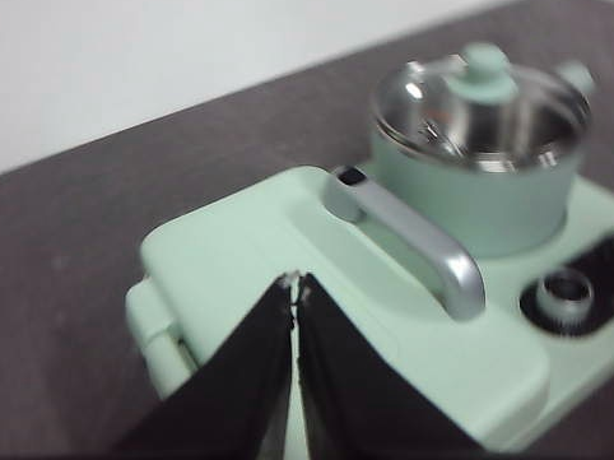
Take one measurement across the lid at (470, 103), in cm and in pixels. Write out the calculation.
Real size: about 15.5 cm
Opposite edges: (379, 84), (586, 128)
Size in pixels = sqrt((586 - 379)^2 + (128 - 84)^2) = 212 px
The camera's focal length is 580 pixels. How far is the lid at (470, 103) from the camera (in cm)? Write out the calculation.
Distance = focal length * real size / size in pixels = 580 * 15.5 / 212 = 42.4 cm
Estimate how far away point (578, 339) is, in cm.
36.0
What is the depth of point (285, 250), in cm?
40.7
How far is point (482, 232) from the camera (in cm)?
41.4
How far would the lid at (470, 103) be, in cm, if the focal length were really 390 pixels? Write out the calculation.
Distance = focal length * real size / size in pixels = 390 * 15.5 / 212 = 28.5 cm
